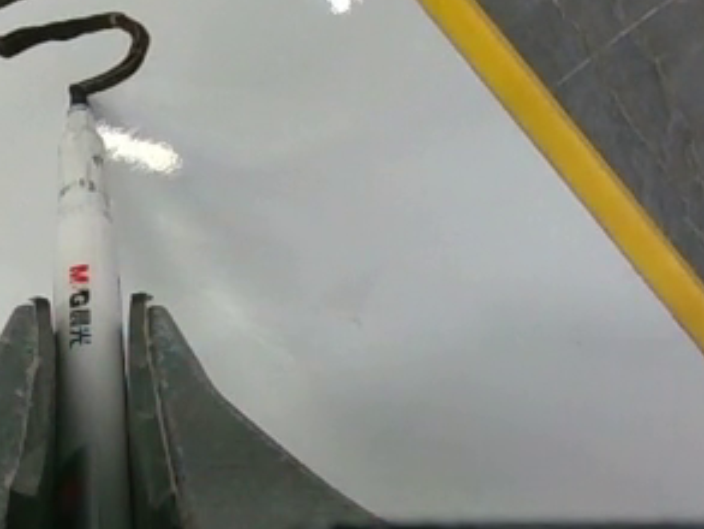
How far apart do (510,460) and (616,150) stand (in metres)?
0.176

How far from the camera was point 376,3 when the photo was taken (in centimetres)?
16.2

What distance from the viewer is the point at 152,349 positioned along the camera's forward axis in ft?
0.390

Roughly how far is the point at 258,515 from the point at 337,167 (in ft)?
0.345

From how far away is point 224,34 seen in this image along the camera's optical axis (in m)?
0.171

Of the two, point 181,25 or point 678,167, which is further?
point 678,167

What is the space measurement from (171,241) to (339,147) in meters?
0.038

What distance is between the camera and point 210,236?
0.622 feet

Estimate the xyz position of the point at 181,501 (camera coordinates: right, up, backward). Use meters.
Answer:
(-0.013, -0.018, -0.079)

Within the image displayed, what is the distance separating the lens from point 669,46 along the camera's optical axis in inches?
13.80

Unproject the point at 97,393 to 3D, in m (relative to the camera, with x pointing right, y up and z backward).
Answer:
(-0.031, -0.016, -0.124)

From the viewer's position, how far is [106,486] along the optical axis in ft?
0.364

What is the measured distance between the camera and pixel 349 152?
6.90 inches

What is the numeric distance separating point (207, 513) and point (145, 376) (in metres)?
0.037

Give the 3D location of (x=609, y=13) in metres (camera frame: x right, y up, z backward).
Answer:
(0.077, 0.078, -0.344)

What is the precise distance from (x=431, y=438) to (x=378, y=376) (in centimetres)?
1.5

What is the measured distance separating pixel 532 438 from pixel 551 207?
0.044 meters

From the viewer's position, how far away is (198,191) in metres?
0.185

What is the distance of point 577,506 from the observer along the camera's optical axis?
19.5 cm
